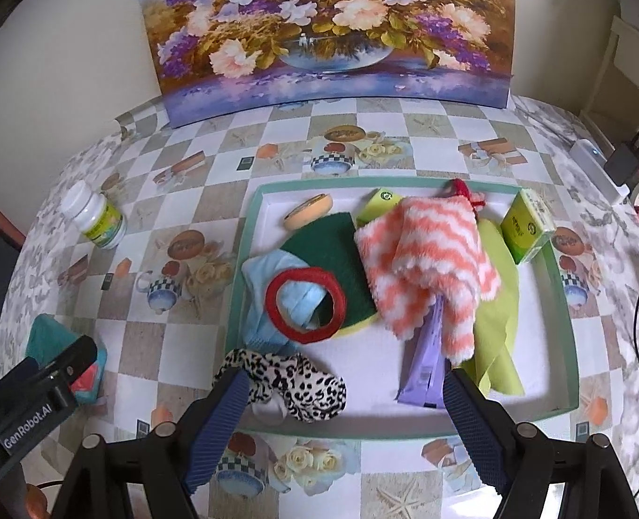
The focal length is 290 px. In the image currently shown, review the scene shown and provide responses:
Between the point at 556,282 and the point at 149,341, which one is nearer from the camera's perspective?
the point at 556,282

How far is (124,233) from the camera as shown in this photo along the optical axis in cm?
35.0

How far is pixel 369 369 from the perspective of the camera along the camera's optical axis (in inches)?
8.57

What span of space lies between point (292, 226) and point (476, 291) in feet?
0.568

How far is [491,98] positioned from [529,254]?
1.031ft

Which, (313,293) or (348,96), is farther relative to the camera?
(348,96)

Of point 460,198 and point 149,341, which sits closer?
point 460,198

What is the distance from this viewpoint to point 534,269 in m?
0.231

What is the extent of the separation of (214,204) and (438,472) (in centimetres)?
36.6

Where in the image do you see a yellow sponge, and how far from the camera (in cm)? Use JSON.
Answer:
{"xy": [338, 253], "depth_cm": 23.8}

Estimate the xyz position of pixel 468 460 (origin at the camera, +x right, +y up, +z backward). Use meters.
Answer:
(0.118, -0.160, -0.167)

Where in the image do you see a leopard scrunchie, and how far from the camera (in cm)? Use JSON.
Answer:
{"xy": [305, 383], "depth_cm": 18.0}

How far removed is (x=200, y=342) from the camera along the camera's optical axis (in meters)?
0.254

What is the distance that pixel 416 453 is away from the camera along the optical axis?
0.180m

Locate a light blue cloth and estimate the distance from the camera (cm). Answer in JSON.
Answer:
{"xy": [263, 275], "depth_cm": 22.4}

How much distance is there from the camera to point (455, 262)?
14.3 cm

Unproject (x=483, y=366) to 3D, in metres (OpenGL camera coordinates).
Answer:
(0.110, -0.070, -0.161)

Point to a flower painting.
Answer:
(329,31)

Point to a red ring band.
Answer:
[305,305]

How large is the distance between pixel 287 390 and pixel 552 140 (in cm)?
51.6

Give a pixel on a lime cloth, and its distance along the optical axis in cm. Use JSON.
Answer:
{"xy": [498, 336], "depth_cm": 16.8}

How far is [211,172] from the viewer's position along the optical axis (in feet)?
1.213

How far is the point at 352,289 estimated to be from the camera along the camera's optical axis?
222 millimetres
